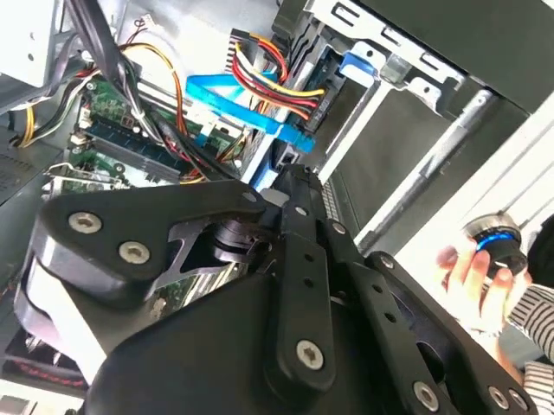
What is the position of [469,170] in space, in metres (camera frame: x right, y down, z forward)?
(0.102, -0.019, 0.180)

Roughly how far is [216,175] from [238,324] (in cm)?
22.2

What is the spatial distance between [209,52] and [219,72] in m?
0.019

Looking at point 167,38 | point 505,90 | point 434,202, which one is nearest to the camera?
point 505,90

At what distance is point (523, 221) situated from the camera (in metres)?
0.422

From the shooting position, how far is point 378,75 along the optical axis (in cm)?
17.0

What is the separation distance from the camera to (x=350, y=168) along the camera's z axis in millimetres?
326

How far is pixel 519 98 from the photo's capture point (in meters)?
0.159

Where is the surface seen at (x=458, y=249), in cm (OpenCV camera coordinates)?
(22.6, 5.4, 42.2)

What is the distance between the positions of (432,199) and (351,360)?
0.463ft

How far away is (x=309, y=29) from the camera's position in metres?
0.236

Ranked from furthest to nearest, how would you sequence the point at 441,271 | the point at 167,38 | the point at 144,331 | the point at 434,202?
1. the point at 441,271
2. the point at 167,38
3. the point at 434,202
4. the point at 144,331

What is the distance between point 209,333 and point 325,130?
0.148 m

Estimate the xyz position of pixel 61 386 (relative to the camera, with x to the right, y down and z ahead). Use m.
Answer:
(-0.198, 0.167, 0.313)

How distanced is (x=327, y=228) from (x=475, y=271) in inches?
13.68

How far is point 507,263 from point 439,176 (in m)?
0.290

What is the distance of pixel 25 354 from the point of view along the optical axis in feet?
1.023

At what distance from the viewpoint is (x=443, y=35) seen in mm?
145

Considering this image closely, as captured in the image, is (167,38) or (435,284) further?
(435,284)

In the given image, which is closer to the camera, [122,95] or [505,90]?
[505,90]

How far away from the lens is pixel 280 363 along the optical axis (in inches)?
2.30

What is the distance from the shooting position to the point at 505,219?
409 mm
